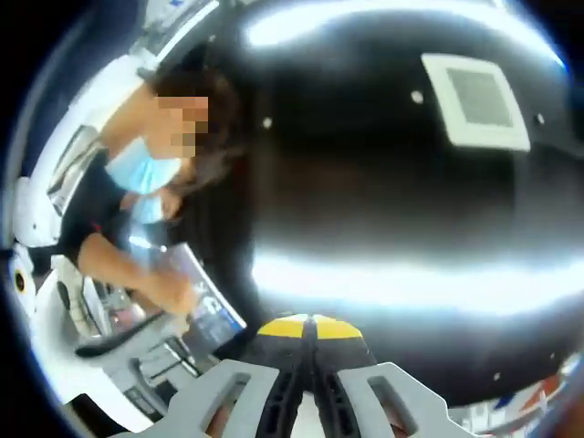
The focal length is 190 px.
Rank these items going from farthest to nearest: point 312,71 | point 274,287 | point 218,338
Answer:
point 274,287 → point 312,71 → point 218,338

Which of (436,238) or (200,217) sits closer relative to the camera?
(436,238)

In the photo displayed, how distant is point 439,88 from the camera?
1.013 m

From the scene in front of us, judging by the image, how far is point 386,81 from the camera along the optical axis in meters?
1.283

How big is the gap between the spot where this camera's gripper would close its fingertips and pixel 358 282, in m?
1.789

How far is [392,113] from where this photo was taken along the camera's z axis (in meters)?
1.374

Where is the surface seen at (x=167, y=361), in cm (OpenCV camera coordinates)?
(-309.2, 301.5, 270.9)

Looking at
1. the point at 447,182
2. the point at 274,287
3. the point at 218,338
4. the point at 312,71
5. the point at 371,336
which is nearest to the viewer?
the point at 218,338

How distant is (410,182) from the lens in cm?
148.2

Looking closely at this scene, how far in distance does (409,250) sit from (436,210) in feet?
1.495

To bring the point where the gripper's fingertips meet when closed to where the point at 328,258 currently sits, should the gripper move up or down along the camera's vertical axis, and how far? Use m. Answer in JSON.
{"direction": "down", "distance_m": 0.267}

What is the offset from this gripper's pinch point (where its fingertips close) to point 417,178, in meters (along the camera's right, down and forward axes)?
(0.966, -0.485, 1.312)

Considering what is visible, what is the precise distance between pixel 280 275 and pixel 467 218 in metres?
2.076

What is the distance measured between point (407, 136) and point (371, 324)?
1959mm

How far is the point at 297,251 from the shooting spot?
6.994 feet

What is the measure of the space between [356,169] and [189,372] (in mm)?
4796

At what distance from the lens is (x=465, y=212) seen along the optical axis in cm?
127.1

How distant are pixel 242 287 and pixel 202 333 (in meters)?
2.074

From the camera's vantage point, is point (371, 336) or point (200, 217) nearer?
point (371, 336)

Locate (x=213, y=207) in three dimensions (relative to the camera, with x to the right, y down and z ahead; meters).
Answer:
(-1.296, -0.287, 2.509)

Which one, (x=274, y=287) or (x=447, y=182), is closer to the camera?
(x=447, y=182)

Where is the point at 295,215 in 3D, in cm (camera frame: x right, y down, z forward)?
(-10.2, -12.7, 204.4)

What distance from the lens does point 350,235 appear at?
1841 mm

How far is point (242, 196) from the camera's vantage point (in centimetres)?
226.6

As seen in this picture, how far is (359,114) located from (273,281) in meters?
2.075

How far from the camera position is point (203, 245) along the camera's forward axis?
281.1 cm

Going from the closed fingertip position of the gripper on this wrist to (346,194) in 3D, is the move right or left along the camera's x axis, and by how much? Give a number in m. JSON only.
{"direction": "right", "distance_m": 0.377}
